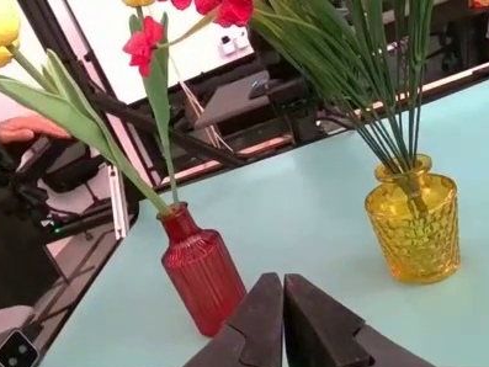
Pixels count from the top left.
<question>A cursor meant for the yellow vase located at (412,203) was placed on the red vase located at (198,264) by mistake. Which direction, as seen in this photo, corrects it: right or left?</question>
<answer>Right</answer>
<question>Suppose the red vase located at (198,264) got nudged directly away from the yellow vase located at (412,203). Would it move to the right or left in the image?</question>
<answer>Left</answer>
<question>In standard image coordinates, where y grows downward, which of the yellow vase located at (412,203) or the red vase located at (198,264) has the larger y value?</question>
<answer>The red vase</answer>
<question>If this photo were turned upside down, which would then appear higher in it: the red vase located at (198,264) or the yellow vase located at (412,203)?</question>
<answer>The red vase</answer>
